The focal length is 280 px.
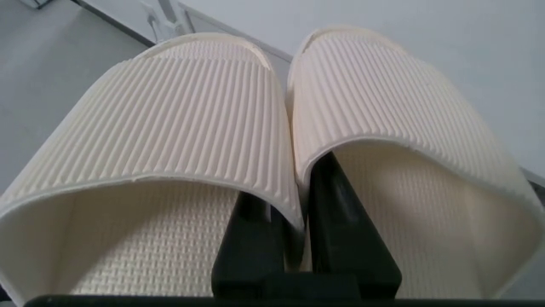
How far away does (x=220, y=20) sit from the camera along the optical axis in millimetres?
414

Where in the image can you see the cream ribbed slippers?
(196, 112)

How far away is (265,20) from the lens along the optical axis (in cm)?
40.1
